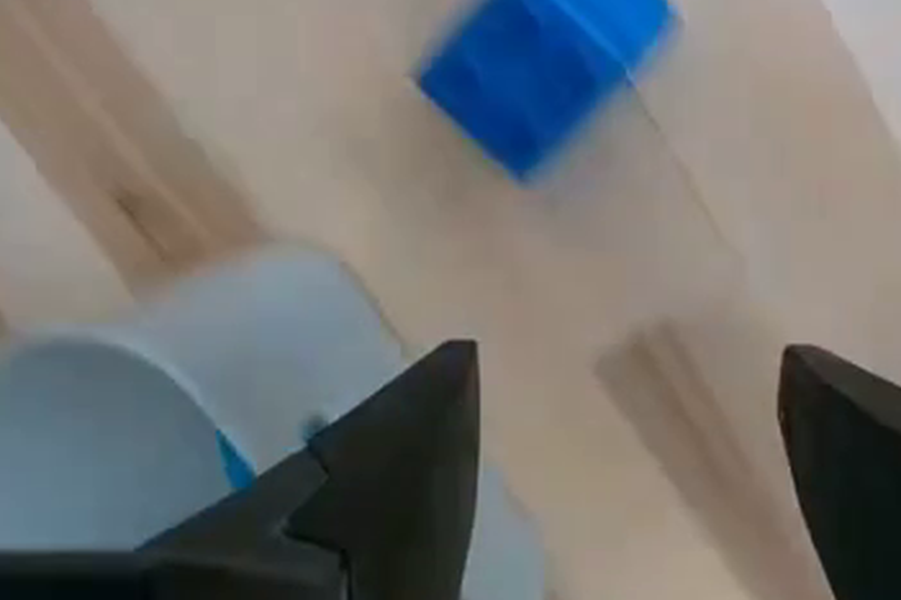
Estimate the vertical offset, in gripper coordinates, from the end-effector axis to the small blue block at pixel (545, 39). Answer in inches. 1.3 in up.
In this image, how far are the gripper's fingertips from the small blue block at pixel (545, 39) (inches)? 3.2 in.
